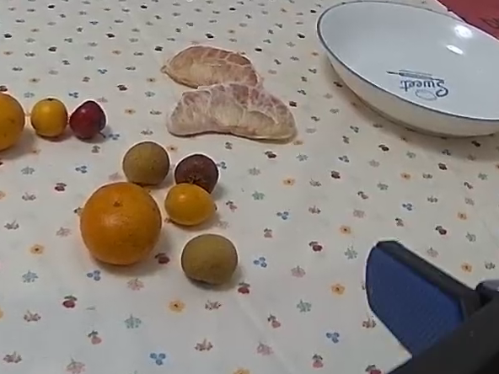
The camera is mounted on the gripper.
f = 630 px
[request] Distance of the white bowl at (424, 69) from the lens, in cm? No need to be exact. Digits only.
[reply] 54
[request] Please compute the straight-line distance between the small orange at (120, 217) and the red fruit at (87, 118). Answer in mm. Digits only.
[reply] 112
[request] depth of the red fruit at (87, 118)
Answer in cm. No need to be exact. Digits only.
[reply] 41
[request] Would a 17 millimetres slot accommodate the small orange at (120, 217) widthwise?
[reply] Nope.
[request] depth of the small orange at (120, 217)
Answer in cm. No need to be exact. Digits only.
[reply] 31
